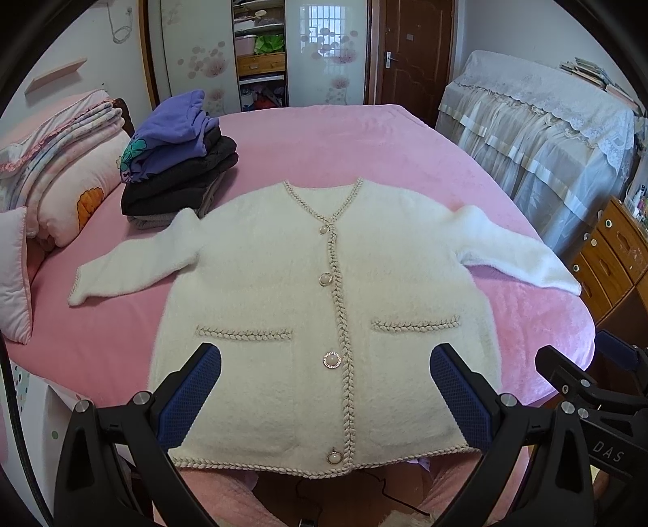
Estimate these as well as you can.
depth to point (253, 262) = 425 millimeters
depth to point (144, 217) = 514 millimeters
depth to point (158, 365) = 289 millimeters
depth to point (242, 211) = 526 millimeters
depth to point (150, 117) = 448 millimeters
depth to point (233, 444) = 249 millimeters
